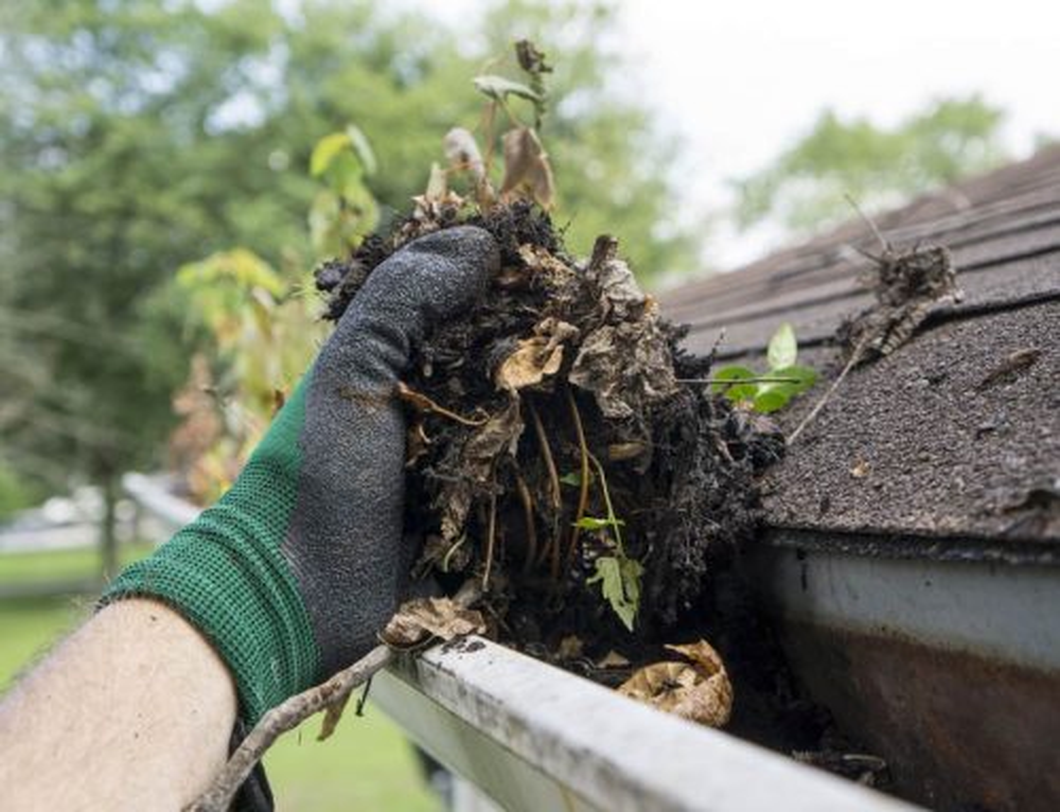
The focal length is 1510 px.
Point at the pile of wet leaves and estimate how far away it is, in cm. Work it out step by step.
Position in the image: (569, 448)
Endpoints: (446, 198), (692, 664)
Apparent span = √((692 − 446)² + (664 − 198)²) = 527 px
Physical span ≈ 19.1 cm
Depth = focal length × physical span ÷ apparent span = 1510 × 19.1 ÷ 527 = 54.7 cm
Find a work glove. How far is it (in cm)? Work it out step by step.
Position in the image: (319, 495)
Endpoints: (242, 719), (450, 232)
Apparent span = √((450 − 242)² + (719 − 232)²) = 530 px
Physical span ≈ 19.0 cm
Depth = focal length × physical span ÷ apparent span = 1510 × 19.0 ÷ 530 = 54.1 cm
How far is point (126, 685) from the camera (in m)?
0.503
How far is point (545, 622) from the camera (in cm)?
56.1
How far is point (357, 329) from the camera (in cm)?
55.2
